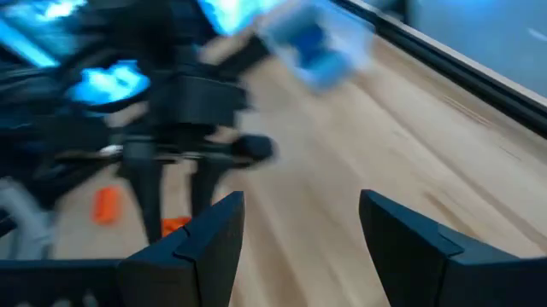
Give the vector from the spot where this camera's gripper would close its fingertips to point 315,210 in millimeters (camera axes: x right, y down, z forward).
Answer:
(38, 56, 258)

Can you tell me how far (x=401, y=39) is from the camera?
45.8 cm

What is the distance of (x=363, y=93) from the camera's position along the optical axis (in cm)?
44.2

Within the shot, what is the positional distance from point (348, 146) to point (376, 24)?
0.825 ft

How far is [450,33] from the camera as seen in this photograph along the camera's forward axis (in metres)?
1.57

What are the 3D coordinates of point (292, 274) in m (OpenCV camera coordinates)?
(0.017, 0.145, 0.334)

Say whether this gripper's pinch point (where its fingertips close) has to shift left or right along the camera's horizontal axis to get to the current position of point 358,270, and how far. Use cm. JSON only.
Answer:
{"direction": "right", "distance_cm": 7.8}

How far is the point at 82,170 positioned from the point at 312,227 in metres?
0.53

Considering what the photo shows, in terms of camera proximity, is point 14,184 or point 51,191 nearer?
point 14,184

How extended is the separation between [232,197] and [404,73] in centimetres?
42.1

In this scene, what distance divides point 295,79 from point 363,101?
5.75 inches

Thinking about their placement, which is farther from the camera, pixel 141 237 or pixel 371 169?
pixel 141 237

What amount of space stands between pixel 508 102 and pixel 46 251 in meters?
0.79

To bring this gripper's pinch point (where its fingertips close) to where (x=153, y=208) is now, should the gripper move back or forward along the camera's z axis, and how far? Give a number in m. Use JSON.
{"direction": "forward", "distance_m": 0.101}

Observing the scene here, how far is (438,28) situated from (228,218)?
1967 mm

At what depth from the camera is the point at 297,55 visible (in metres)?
0.54

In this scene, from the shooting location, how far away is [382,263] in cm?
8.7

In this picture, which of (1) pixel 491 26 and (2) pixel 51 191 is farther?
(1) pixel 491 26

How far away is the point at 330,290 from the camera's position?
0.31 meters

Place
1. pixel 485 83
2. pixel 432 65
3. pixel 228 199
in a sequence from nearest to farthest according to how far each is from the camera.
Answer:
pixel 228 199 < pixel 485 83 < pixel 432 65

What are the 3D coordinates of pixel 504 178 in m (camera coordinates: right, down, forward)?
(0.249, 0.027, 0.302)

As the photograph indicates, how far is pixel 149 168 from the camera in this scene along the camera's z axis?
212 mm

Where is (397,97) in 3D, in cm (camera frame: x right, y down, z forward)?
(17.8, -8.5, 41.3)

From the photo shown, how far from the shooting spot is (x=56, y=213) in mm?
581

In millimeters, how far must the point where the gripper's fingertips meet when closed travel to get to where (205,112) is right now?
135

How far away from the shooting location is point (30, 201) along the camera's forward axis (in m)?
0.55

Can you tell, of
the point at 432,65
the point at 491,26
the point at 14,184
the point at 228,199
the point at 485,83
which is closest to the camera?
the point at 228,199
